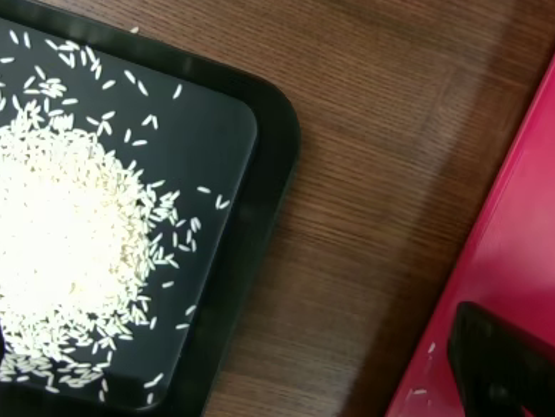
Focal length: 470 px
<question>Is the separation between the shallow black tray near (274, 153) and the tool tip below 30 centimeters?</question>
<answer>Yes.</answer>
